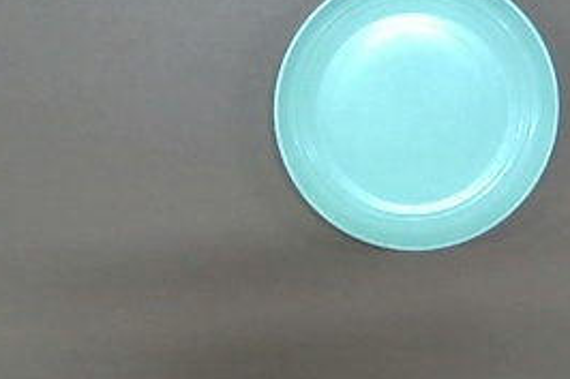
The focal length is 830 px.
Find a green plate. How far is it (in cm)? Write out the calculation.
Location: (414, 93)
Endpoints: (316, 209), (516, 9)
Size in the image = √((516 - 316)² + (209 - 9)²) = 283 px
True size ≈ 19.5 cm
Distance = focal length × true size / size in the image = 830 × 19.5 / 283 = 57.2 cm
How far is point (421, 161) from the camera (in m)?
0.60
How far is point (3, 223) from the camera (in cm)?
60.3
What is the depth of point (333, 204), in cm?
58.8
